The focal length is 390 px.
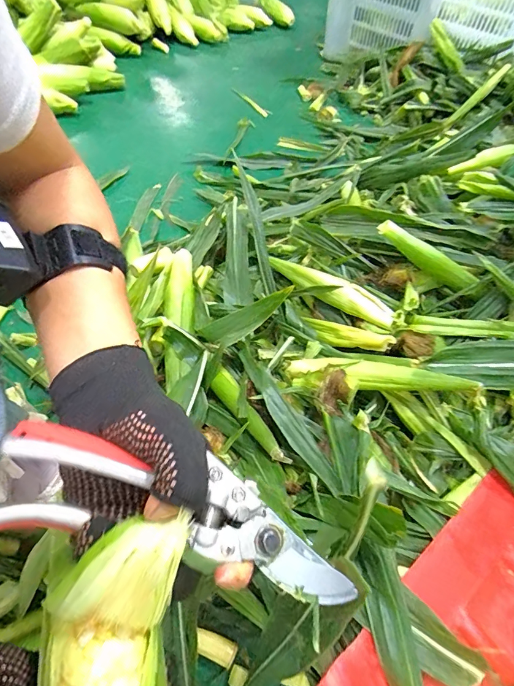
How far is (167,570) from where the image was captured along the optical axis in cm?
17.0

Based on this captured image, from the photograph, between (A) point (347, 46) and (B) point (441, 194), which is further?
(A) point (347, 46)

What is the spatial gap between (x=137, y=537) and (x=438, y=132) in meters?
0.969

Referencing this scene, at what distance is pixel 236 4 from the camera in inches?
56.97

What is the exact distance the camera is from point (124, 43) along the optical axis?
1.163m

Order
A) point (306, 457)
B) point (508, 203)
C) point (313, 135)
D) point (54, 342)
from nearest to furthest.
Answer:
point (54, 342)
point (306, 457)
point (508, 203)
point (313, 135)

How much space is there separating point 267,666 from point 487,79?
3.826 ft

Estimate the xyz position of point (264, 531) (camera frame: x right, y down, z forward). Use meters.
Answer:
(0.004, 0.104, 0.213)

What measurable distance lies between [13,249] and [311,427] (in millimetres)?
299

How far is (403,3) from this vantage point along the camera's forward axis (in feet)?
3.576

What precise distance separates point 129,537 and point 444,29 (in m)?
1.342

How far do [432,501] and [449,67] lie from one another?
1.160 m

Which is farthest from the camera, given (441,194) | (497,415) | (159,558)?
(441,194)

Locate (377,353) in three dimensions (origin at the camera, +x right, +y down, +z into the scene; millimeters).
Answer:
(139, 12, 444)

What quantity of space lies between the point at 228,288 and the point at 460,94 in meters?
0.861

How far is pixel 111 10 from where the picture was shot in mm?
1135

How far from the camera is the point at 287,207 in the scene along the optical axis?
68.4 cm

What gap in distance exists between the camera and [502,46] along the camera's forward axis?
91.6 centimetres

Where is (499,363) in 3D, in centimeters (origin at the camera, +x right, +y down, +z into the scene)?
(25.9, 2.2, 41.1)

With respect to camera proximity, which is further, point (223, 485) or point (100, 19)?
point (100, 19)

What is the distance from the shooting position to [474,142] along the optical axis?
26.91 inches

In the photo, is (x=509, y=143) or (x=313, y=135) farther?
(x=313, y=135)

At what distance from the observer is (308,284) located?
510 millimetres
